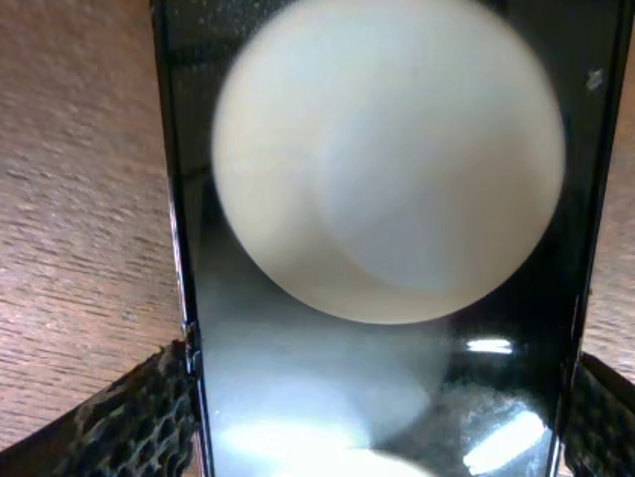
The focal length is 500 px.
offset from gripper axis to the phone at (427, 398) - Right: 0.9 cm, then down: 0.9 cm.
